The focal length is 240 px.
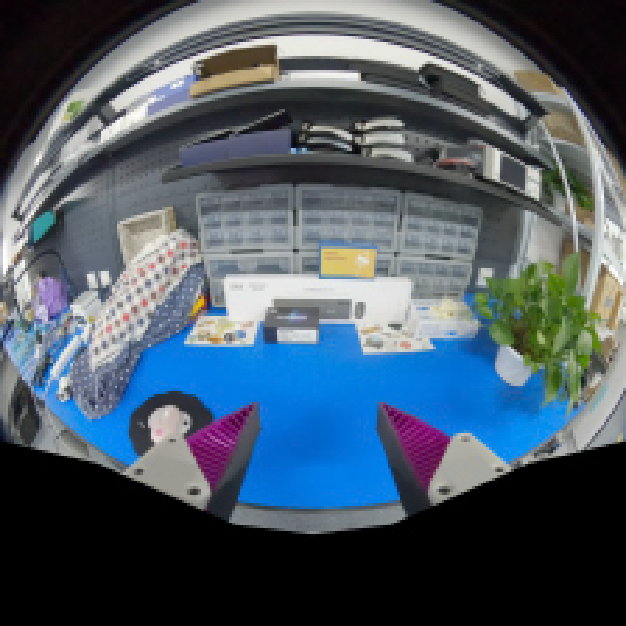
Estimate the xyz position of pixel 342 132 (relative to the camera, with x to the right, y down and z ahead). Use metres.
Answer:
(0.069, -0.434, 0.471)

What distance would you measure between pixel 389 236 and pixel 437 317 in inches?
10.55

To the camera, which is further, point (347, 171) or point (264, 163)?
point (347, 171)

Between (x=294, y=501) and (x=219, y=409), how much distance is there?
0.818 feet

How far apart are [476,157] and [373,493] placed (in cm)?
74.3

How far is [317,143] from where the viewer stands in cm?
49.4

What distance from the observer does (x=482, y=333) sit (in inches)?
26.51

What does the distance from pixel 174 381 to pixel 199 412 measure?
0.428ft

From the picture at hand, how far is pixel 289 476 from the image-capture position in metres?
0.341

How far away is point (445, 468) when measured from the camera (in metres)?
0.072

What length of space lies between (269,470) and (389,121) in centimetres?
79.9

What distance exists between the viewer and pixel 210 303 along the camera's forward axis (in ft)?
2.665

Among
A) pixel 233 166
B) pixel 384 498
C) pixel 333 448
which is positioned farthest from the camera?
pixel 233 166

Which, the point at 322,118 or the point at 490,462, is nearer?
the point at 490,462

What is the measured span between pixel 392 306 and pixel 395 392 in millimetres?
279

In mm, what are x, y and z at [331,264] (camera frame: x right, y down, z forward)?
(46, -125, 629)

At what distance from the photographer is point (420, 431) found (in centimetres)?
10.9

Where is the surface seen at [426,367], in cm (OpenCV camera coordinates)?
(28.4, 14.0, 56.1)

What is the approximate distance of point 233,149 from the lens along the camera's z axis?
1.533 feet

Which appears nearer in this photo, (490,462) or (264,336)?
(490,462)

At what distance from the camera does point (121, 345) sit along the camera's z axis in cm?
53.1

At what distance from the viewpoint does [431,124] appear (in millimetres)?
564

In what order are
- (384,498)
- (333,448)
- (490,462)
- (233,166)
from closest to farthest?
(490,462) → (384,498) → (333,448) → (233,166)
